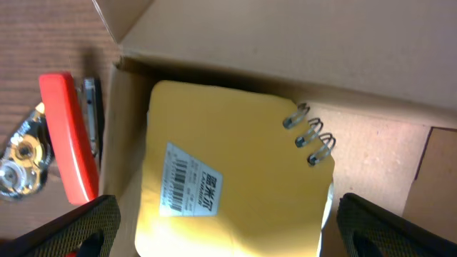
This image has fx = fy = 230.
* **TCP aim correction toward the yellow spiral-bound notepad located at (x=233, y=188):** Right by 0.1 in, up by 0.5 in.
